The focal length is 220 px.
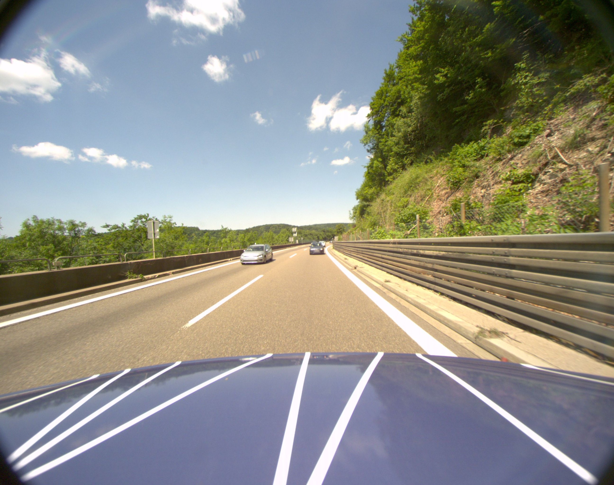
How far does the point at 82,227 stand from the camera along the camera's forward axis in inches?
809

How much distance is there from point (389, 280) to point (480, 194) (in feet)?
16.4

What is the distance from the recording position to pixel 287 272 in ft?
37.9

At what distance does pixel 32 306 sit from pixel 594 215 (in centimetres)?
1307

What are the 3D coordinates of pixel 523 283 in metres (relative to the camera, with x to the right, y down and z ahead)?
(3.00, 0.54, 3.00)

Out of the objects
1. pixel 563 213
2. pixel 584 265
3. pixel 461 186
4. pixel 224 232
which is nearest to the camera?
pixel 584 265

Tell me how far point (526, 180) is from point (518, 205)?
1137 millimetres

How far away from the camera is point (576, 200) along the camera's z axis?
4.93 meters

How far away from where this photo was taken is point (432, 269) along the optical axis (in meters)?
5.23

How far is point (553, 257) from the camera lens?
8.40 ft

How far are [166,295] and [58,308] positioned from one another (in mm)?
2556

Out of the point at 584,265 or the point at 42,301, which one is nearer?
the point at 584,265

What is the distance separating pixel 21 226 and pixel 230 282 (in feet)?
70.1

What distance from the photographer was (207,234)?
108 ft

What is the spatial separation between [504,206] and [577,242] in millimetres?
2865

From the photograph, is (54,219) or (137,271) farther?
(54,219)

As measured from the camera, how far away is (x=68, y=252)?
1963 centimetres

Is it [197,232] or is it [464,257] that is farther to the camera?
[197,232]

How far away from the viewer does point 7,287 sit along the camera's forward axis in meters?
5.59

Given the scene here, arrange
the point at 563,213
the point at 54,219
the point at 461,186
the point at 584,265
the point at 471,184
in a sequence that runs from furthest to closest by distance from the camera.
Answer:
1. the point at 54,219
2. the point at 461,186
3. the point at 471,184
4. the point at 563,213
5. the point at 584,265

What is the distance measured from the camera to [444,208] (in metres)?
10.0

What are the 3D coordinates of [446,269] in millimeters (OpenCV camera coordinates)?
(3027, 529, 4715)

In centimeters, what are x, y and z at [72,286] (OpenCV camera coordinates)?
(-775, 135, 707)
